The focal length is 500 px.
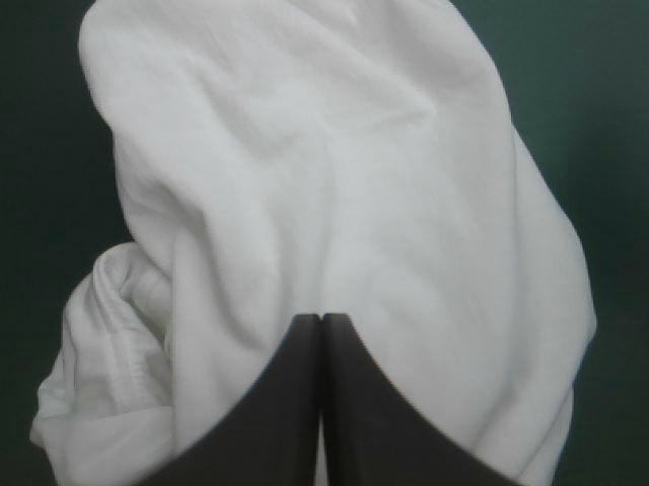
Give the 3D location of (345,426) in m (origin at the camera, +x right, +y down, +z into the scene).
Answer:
(0.004, 0.030, 0.072)

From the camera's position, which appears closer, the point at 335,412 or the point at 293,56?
the point at 335,412

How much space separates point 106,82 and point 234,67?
4.8cm

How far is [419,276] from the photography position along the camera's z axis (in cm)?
18.9

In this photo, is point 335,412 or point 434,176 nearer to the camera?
point 335,412

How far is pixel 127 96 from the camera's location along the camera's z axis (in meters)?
0.18

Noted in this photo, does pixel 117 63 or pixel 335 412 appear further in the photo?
pixel 117 63

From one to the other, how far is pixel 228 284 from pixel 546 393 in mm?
118

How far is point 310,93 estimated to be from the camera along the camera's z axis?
20.7cm

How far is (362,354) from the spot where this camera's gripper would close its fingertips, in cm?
2.6

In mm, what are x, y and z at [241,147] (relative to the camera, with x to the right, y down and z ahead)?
(-30, -27, 192)

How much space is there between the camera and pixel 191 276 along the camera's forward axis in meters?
0.17

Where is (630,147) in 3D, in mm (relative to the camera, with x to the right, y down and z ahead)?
(132, -30, 217)

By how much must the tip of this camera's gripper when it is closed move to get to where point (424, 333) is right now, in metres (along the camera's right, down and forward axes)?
(0.035, 0.010, 0.058)

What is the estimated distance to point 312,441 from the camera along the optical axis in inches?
2.90

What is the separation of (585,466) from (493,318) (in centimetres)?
8.5

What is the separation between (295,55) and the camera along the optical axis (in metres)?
0.21

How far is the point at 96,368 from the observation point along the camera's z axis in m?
0.18

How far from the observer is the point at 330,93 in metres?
0.21

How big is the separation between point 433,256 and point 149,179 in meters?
0.11

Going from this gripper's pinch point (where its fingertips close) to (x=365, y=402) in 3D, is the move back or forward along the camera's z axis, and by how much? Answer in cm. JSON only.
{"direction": "back", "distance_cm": 4.1}

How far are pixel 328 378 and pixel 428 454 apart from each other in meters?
0.03

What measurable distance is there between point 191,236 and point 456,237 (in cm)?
10.0

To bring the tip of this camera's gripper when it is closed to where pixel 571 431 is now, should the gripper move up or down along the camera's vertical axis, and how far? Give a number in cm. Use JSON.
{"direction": "down", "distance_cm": 5.7}

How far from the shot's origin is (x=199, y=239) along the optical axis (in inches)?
6.86
